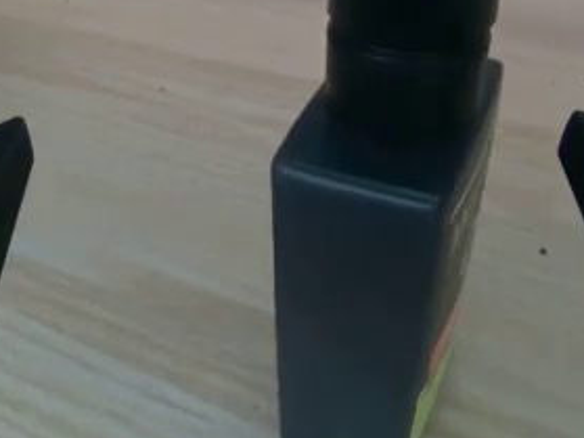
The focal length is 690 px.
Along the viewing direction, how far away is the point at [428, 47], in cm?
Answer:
11.8 cm
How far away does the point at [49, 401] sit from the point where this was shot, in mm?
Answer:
216 mm
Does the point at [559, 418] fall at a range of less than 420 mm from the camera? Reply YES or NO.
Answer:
YES
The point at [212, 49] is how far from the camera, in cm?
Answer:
37.8 cm
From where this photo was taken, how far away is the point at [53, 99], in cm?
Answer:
34.5 cm
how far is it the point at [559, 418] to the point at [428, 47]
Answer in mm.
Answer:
141 mm
